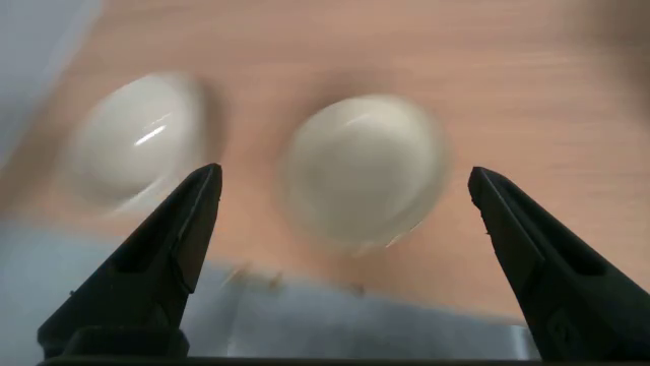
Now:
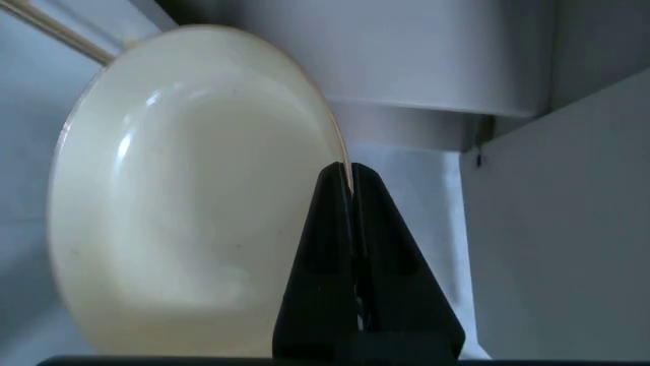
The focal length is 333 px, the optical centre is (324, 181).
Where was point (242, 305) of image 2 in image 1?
out of view
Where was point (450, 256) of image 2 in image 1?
out of view
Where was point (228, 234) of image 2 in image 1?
out of view
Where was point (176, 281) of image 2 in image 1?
out of view
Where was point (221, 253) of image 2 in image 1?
out of view
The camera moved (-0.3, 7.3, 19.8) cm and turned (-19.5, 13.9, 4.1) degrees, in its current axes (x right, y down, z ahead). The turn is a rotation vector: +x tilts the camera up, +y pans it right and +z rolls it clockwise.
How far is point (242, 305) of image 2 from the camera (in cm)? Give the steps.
In image 1: out of view, so can't triangulate
Depth ≈ 17.1 cm
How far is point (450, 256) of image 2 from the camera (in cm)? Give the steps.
In image 1: out of view, so can't triangulate
Depth ≈ 75.4 cm
